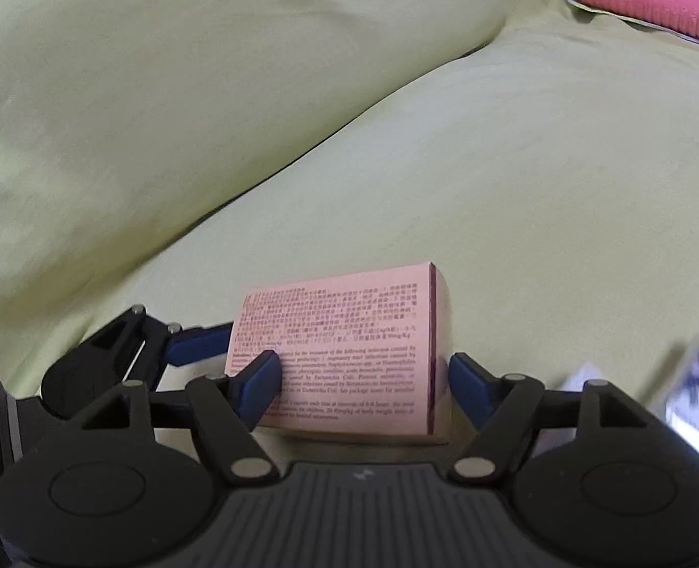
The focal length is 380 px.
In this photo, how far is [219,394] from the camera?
8.5 cm

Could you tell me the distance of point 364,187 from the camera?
330 mm

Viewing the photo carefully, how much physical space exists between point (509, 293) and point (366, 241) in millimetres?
115

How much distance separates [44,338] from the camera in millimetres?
376

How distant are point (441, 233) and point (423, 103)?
23.5 centimetres

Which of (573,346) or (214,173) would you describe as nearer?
(573,346)

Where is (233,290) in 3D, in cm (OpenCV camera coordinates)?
(-10.0, 0.6, 31.7)

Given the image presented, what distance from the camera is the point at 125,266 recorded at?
424 mm

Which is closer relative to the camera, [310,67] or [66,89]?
[66,89]

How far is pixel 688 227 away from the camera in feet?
0.57

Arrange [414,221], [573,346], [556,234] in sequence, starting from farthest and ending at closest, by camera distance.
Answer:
[414,221] > [556,234] > [573,346]

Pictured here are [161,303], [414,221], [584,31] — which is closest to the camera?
[414,221]

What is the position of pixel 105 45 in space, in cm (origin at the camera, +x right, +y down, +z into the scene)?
(-25.5, -23.9, 27.3)

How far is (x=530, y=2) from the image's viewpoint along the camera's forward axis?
52.0 centimetres

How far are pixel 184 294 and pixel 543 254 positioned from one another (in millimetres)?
315

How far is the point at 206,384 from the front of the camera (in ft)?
0.29

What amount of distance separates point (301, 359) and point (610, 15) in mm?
788

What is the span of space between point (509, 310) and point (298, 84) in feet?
1.14

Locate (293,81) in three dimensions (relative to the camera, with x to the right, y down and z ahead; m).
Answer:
(-0.066, -0.230, 0.388)

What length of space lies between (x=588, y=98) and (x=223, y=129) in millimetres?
396

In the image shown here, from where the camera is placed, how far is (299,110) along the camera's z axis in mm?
412

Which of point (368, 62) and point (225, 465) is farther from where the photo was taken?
point (368, 62)

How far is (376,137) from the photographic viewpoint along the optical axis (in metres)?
0.39
